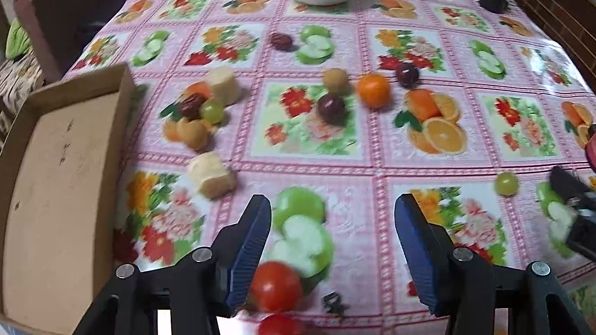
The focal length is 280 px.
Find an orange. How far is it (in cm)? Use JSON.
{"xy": [374, 90], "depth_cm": 26.4}
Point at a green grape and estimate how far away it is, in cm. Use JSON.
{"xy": [211, 110], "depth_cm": 24.9}
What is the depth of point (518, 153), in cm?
25.1
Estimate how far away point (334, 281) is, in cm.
17.2
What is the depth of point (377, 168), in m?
0.24
